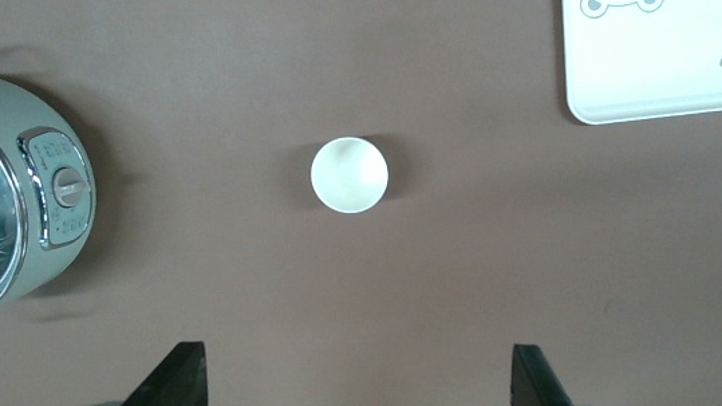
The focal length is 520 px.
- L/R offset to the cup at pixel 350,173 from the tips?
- Best guess: 3.5 cm left.
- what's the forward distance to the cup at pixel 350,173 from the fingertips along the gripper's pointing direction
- It's 40.0 cm.
